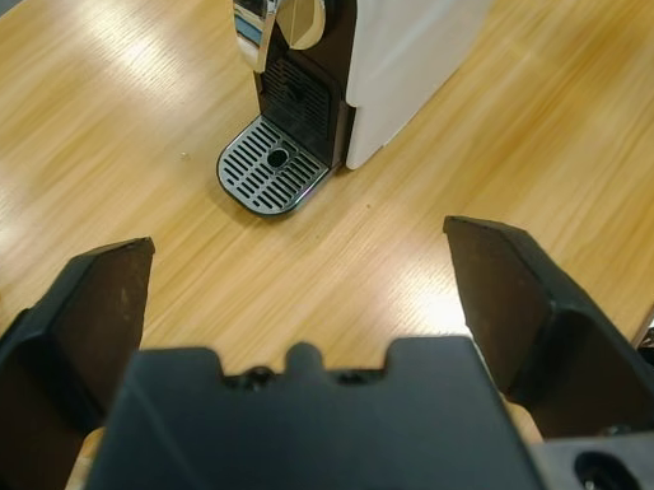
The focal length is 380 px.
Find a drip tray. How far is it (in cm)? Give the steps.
Pixel: (267, 172)
Opposite edges: (232, 142), (302, 199)
Apparent size = sqrt((302 - 232)^2 + (199 - 142)^2) = 90 px
Actual size: about 8.2 cm
Depth = focal length * actual size / apparent size = 380 * 8.2 / 90 = 34.6 cm
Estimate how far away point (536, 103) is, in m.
0.372
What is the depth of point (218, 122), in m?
0.371
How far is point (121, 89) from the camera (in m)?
0.381
